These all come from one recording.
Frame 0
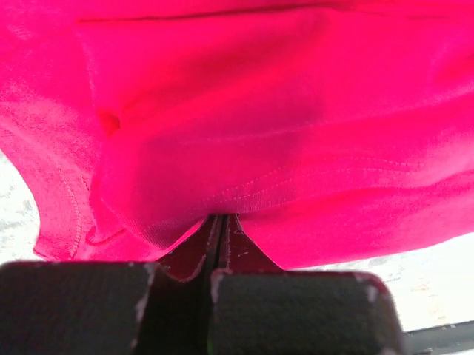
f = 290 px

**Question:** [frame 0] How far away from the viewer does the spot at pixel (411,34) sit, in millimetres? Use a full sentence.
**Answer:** The picture puts the spot at pixel (411,34) at a depth of 98 mm.

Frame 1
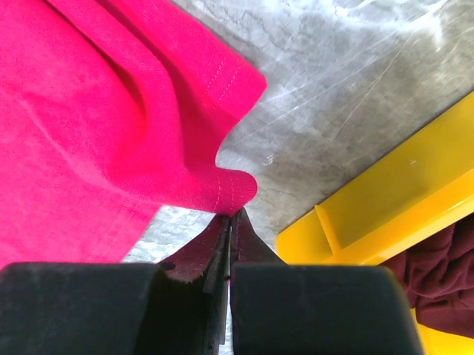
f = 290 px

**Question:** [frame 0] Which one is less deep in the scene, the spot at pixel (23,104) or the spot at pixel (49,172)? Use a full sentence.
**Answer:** Between the spot at pixel (23,104) and the spot at pixel (49,172), the one that comes first in depth is the spot at pixel (23,104).

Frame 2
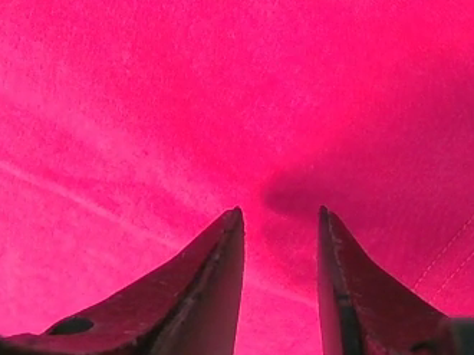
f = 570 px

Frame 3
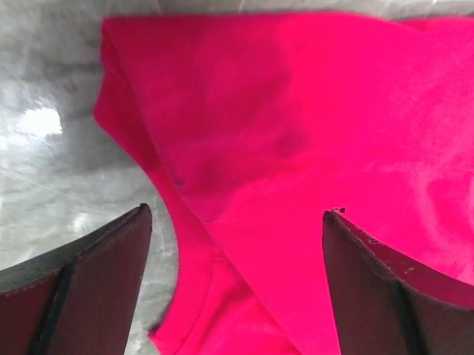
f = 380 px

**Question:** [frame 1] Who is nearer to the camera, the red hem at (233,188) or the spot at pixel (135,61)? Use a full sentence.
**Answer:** Measured from the camera, the closer of the red hem at (233,188) and the spot at pixel (135,61) is the spot at pixel (135,61).

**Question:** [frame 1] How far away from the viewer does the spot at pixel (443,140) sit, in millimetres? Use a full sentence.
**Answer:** From the lens, the spot at pixel (443,140) is about 151 mm away.

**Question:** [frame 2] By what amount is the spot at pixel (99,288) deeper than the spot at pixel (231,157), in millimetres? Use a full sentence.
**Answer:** The depth of the spot at pixel (99,288) exceeds that of the spot at pixel (231,157) by 54 mm.

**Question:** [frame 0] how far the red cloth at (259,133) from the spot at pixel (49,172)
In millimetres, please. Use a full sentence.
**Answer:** The spot at pixel (49,172) lies at a distance from the red cloth at (259,133) of about 88 mm.

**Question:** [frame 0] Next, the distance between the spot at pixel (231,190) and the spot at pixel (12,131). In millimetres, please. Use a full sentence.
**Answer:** The distance separating the spot at pixel (231,190) and the spot at pixel (12,131) is roughly 84 mm.

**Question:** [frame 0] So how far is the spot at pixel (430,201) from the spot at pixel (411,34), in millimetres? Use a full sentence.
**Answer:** The segment joining the spot at pixel (430,201) and the spot at pixel (411,34) has a length of 87 mm.

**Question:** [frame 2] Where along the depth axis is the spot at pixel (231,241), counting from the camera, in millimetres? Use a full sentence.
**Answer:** The estimated depth of the spot at pixel (231,241) from the camera is 129 mm.

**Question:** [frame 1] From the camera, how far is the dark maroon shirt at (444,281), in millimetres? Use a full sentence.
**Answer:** From where the picture was taken, the dark maroon shirt at (444,281) is about 163 mm away.

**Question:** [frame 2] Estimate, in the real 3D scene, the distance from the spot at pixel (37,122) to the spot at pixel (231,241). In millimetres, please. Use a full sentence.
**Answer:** The 3D distance between the spot at pixel (37,122) and the spot at pixel (231,241) comes to 75 mm.

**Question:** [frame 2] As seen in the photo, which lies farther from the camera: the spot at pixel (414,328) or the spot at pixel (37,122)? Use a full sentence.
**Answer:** Between the spot at pixel (414,328) and the spot at pixel (37,122), the object deeper in the scene is the spot at pixel (37,122).

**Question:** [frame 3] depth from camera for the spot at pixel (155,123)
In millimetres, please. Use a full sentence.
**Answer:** The distance between the lens and the spot at pixel (155,123) is 159 mm.

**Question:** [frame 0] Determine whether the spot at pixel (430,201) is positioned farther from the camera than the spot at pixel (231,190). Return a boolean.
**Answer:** true

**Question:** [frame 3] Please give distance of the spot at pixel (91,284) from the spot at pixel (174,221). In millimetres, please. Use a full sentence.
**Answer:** The actual distance between the spot at pixel (91,284) and the spot at pixel (174,221) is close to 99 mm.

